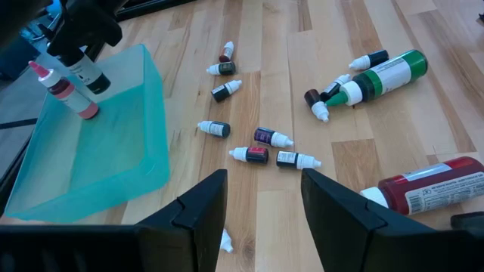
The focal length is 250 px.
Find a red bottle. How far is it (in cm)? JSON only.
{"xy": [422, 190], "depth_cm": 20.5}
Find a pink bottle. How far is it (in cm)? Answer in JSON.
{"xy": [61, 88], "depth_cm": 38.7}
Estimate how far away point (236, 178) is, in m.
0.297
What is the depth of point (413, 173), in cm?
21.6
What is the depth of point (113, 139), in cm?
39.7
